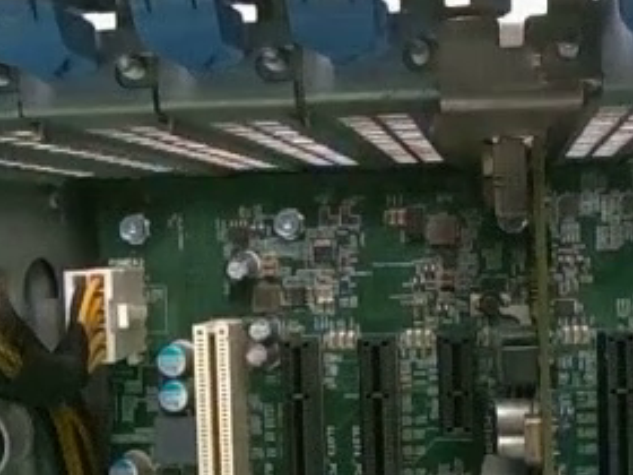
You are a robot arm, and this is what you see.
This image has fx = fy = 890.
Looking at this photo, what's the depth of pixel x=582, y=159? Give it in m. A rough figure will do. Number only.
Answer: 0.21
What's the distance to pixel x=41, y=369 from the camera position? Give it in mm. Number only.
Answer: 187
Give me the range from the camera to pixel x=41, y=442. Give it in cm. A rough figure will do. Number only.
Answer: 23
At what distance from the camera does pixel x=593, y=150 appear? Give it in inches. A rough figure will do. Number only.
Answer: 8
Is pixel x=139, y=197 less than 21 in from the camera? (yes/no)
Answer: yes
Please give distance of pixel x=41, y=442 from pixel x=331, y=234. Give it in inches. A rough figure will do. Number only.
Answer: 3
